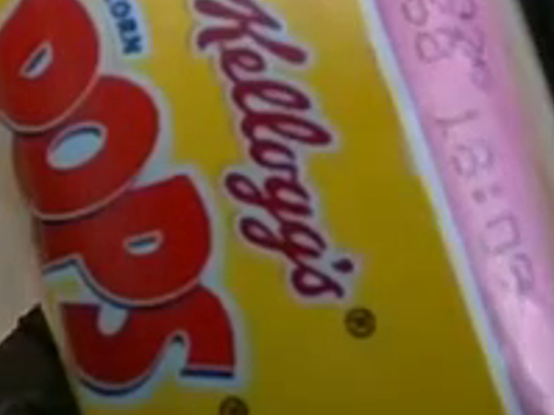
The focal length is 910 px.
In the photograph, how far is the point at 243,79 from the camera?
0.061 metres

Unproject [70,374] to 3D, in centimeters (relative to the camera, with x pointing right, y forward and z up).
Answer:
(-1.5, 6.4, -1.2)

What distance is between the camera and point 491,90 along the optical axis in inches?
2.58

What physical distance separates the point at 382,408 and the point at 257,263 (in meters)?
0.012

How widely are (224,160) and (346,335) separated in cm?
1.4

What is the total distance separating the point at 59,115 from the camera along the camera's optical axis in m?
0.062

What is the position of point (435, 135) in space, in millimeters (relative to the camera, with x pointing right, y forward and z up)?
(11, 62, 5)

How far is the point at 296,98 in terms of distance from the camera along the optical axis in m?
0.061

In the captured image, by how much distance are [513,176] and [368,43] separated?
14mm

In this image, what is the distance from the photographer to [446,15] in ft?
0.210

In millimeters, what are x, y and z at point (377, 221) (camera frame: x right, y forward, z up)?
(7, 61, -1)

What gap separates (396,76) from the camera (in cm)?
6.2

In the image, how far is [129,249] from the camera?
0.062 metres

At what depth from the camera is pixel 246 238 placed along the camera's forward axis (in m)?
0.061

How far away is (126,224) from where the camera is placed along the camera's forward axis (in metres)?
0.062

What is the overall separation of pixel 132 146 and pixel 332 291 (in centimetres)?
1.7
